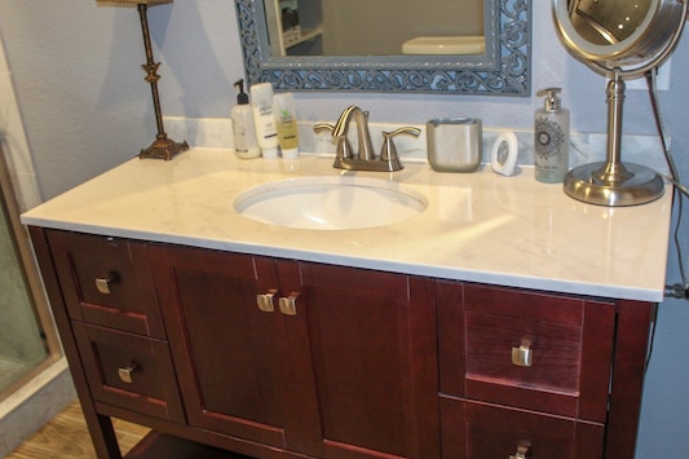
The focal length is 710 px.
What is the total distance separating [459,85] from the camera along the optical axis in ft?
4.80

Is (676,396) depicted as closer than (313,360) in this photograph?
No

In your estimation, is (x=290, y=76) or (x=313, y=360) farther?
(x=290, y=76)

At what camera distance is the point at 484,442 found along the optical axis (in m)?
1.19

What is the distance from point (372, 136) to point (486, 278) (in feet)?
2.03

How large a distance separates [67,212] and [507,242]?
0.89 metres

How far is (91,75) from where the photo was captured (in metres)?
1.89

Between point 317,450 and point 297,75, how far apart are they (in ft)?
2.69

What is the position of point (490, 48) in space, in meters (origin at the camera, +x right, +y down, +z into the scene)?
(0.29, -0.36, 1.40)

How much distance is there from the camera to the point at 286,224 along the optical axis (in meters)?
1.54

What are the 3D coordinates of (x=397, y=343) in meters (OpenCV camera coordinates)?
(0.09, 0.19, 1.19)

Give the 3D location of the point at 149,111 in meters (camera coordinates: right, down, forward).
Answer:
(-0.51, -0.31, 1.85)

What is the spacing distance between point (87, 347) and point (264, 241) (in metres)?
0.60

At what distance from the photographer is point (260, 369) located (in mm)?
1351

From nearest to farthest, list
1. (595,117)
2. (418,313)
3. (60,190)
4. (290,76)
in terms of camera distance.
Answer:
(418,313) < (595,117) < (290,76) < (60,190)

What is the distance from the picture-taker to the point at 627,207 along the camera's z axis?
3.96 ft

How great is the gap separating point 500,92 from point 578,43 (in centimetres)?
28

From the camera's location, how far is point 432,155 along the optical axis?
1.46 m

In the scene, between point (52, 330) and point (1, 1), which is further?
point (52, 330)

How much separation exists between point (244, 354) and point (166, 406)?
285 mm

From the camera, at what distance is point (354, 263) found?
3.76 ft

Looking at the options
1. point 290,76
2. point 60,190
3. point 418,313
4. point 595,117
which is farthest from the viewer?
point 60,190

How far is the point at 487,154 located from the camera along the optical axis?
4.89 feet
